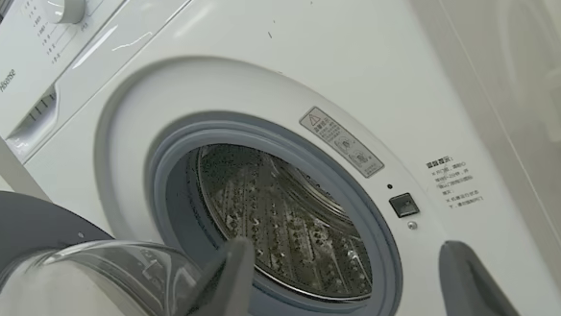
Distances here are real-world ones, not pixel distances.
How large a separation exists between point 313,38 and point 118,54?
21.6 centimetres

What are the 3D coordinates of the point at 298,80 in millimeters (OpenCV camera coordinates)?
(15, -61, 376)

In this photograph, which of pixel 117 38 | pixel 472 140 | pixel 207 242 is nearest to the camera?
pixel 472 140

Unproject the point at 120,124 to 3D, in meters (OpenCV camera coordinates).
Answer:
(-0.174, -0.037, 0.544)

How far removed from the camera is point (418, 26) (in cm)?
30.9

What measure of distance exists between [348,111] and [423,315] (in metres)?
0.234

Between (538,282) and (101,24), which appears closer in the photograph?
(538,282)

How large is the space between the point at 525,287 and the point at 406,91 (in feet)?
0.631

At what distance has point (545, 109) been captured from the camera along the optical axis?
0.462m

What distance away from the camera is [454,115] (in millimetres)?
327

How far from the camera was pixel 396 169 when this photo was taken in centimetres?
38.7

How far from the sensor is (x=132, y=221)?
638mm

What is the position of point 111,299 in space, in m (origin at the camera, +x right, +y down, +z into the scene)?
(-0.139, 0.118, 0.405)

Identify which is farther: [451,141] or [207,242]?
[207,242]

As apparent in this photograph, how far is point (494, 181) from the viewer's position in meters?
0.336

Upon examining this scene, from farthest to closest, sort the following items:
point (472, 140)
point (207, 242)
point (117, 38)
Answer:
point (207, 242), point (117, 38), point (472, 140)

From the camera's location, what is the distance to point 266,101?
1.381ft

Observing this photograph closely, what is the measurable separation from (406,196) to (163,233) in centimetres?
32.8

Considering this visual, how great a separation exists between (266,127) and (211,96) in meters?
0.060

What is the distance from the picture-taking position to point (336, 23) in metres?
0.336

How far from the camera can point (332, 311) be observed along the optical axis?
563mm

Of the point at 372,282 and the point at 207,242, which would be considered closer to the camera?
the point at 372,282

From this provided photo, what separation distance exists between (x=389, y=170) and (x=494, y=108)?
0.319 feet
